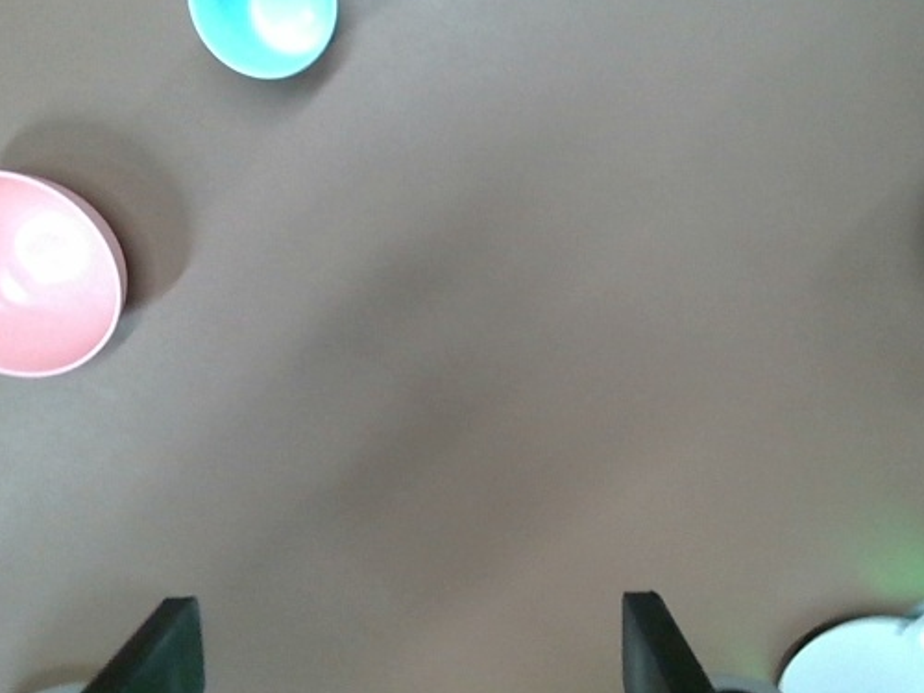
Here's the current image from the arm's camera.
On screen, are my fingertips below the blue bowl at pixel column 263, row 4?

yes

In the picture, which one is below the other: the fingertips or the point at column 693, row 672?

the point at column 693, row 672

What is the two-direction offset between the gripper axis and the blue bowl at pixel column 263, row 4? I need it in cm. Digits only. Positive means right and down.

-10.8, -23.2

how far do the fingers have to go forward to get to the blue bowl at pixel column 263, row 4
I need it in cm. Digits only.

30.0

